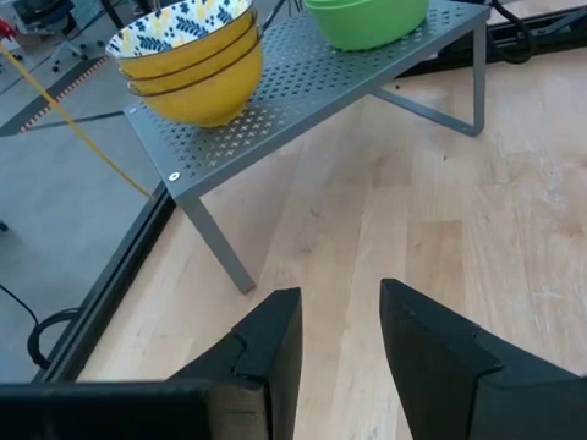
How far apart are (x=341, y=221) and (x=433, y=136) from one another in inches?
6.04

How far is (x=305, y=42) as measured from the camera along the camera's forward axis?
0.408m

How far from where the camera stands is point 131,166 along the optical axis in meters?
2.283

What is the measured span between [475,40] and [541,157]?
0.129m

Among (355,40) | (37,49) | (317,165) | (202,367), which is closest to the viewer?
(202,367)

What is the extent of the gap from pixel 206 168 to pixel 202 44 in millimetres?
87

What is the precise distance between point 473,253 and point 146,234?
0.362 meters

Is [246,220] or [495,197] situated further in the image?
[246,220]

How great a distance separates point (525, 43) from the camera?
0.483 metres

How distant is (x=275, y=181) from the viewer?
488mm

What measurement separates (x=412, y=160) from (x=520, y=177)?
0.108 m

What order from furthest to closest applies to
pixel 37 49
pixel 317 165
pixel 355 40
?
pixel 37 49 → pixel 317 165 → pixel 355 40

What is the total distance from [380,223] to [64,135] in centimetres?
325.5

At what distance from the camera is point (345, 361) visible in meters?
0.304

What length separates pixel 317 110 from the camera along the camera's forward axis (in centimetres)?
31.1

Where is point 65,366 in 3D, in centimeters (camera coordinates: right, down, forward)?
(-21.9, 14.1, 38.0)

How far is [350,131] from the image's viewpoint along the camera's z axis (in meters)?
0.510

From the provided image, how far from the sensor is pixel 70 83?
12.628ft

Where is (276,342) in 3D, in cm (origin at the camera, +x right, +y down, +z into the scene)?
(-0.3, 2.2, 6.9)

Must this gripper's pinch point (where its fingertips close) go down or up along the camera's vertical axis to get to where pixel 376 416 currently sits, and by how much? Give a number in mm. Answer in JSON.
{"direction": "down", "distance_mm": 115}

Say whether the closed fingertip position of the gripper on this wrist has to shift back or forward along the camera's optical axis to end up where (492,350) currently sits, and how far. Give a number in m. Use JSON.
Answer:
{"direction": "back", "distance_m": 0.045}

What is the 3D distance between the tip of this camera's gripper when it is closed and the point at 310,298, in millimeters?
251

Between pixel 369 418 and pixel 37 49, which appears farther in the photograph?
pixel 37 49

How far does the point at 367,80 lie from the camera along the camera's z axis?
319 mm

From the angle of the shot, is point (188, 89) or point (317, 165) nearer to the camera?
point (188, 89)

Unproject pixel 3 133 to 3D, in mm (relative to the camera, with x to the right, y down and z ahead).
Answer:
(-2552, -758, 3492)

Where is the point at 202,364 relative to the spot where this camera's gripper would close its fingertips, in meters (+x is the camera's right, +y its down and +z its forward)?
(-0.026, 0.003, -0.047)
